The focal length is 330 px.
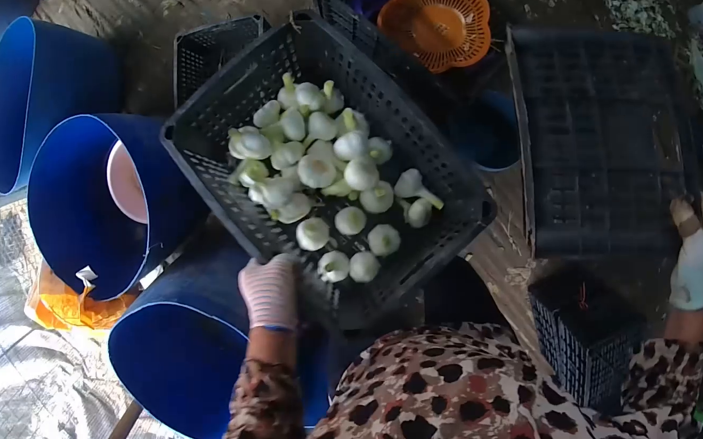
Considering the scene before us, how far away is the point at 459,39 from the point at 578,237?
2.197 feet

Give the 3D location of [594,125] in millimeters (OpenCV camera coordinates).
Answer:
(272, -120, 289)

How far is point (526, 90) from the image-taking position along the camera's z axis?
1.063ft

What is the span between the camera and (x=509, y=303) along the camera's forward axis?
4.187 feet

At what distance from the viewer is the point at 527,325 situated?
51.24 inches

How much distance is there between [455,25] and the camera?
0.73 metres

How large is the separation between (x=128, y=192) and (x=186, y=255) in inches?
14.25

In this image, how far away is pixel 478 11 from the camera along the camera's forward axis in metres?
0.68

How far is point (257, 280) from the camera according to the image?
417mm

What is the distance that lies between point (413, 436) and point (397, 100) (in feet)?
1.39

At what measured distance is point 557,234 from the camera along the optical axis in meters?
0.31

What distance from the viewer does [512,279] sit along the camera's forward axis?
124.9cm

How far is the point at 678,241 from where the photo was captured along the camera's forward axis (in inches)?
8.95

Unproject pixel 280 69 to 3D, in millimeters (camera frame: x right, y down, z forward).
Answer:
(-133, -281, 551)

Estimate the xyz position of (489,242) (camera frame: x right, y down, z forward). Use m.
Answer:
(0.545, 0.080, 1.222)
